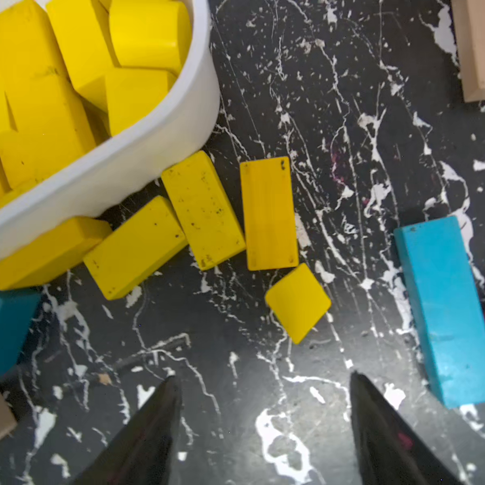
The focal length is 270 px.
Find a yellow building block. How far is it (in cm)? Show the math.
Pixel: (190, 179)
Endpoints: (182, 161), (225, 260)
Size in pixels = sqrt((225 - 182)^2 + (260 - 161)^2) = 108 px
Actual size ≈ 6.0 cm
Distance from the camera = focal length * actual size / size in pixels = 270 * 6.0 / 108 = 15.0 cm
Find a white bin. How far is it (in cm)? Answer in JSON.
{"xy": [79, 190], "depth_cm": 12.4}
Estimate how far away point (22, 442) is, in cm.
17.5
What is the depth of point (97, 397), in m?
0.17
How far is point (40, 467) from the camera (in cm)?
17.3
